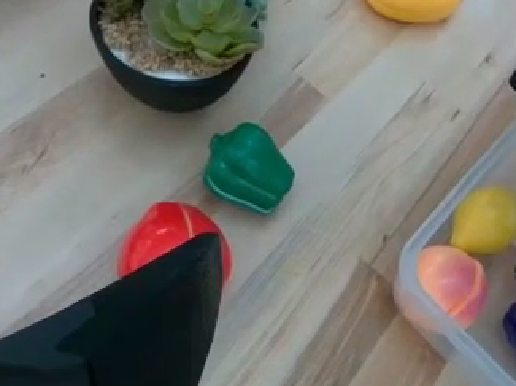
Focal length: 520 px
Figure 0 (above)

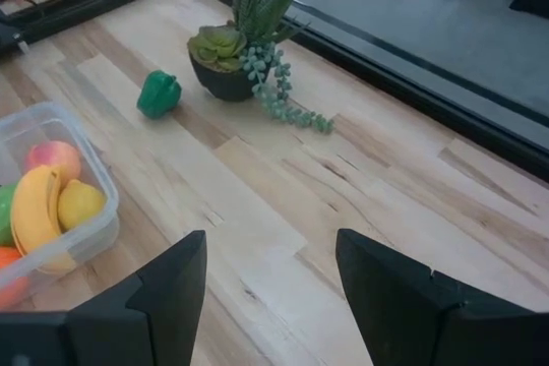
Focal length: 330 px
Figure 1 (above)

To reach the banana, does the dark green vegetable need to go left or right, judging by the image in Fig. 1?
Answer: left
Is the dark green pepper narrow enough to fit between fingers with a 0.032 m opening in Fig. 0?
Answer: no
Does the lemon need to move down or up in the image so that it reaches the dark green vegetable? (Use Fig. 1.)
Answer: up
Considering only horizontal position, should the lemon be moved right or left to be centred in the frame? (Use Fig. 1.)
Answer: right
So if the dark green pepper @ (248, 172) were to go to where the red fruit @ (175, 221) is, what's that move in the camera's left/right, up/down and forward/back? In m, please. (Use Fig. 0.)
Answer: left 0.035 m, down 0.026 m, back 0.032 m
